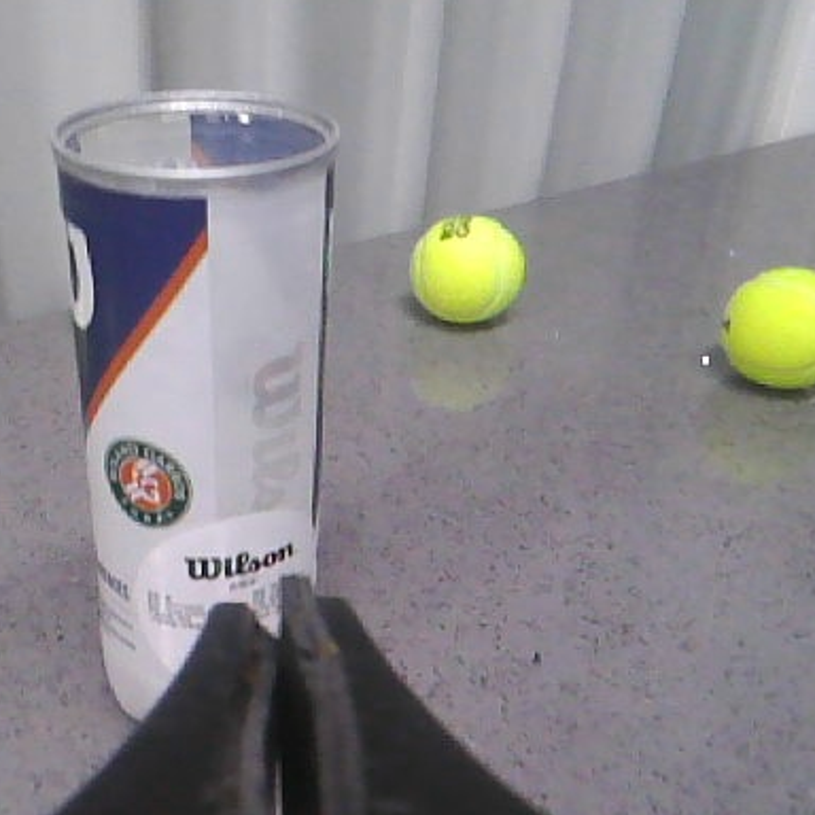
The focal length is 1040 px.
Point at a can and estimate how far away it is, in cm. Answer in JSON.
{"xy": [194, 192], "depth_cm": 24.4}
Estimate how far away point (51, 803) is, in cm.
33.7
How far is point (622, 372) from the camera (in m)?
0.583
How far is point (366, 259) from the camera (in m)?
0.722
